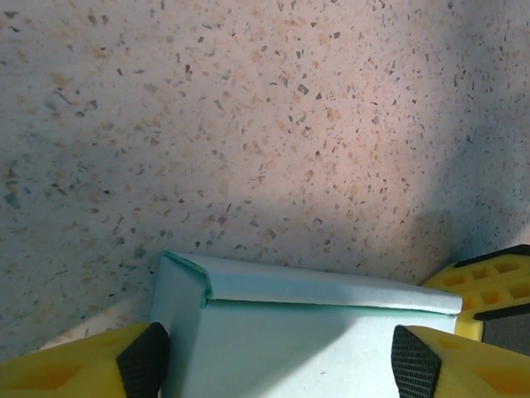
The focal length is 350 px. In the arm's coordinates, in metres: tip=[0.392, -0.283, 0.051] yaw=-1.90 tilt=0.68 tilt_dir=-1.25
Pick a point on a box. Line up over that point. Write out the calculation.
Box: at (293, 359)
Where the gripper would land: (279, 342)
Offset right in the image ≈ 0.002 m
Offset up in the image ≈ -0.003 m
Image right, in the arm's axes = (cos(yaw), sin(yaw)) = (cos(-1.90), sin(-1.90)) = (-0.323, -0.946)
Image up, in the arm's axes = (-sin(yaw), cos(yaw)) = (0.946, -0.323)
Move = offset right * image right + offset up * image up = 0.002 * (-0.323, -0.946) + (-0.003) * (0.946, -0.323) = (-0.003, -0.001) m
Goal = tip + move = (0.392, -0.283) + (-0.003, -0.001) = (0.389, -0.284) m
Distance to move = sqrt((-0.003)^2 + (-0.001)^2) = 0.003 m
Lined up before the move (within 0.02 m)? 0.003 < 0.02, so yes
